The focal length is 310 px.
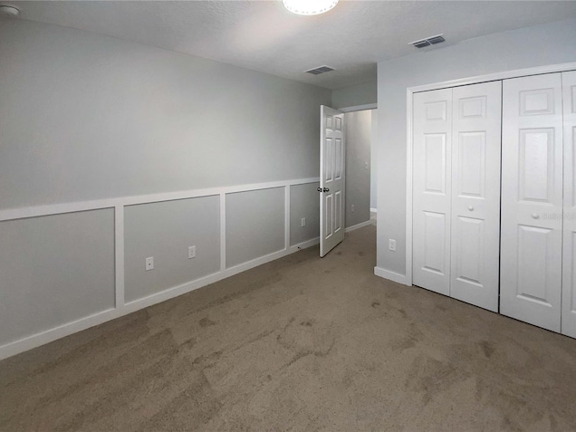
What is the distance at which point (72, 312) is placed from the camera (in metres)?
2.35

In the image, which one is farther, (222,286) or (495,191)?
(222,286)

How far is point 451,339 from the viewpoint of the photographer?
2.24 m

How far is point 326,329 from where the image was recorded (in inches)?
93.8

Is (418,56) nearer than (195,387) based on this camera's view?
No

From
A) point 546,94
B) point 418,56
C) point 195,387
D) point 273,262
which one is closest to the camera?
point 195,387

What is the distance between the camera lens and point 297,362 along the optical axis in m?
1.99

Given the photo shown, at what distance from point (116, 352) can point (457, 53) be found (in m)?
3.51

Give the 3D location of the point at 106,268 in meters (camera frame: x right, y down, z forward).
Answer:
(-1.46, 0.42, 2.50)

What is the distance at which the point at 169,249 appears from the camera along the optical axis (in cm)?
290

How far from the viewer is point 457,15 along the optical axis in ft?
7.00

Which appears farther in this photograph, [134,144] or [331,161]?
[331,161]

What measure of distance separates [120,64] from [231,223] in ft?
5.72

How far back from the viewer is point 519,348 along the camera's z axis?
2.12m

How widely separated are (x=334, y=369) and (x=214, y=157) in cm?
224

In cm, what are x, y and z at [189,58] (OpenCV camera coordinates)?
(-91, -146, 288)

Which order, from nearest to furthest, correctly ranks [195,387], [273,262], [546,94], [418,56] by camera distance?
[195,387] < [546,94] < [418,56] < [273,262]

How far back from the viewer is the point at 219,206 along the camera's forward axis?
327 centimetres

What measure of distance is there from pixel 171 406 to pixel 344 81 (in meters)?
3.90

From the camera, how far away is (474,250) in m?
2.72

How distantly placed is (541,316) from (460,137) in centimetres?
155

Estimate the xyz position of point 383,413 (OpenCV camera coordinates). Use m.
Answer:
(0.49, 1.01, 1.60)

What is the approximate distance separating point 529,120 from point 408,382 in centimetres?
209
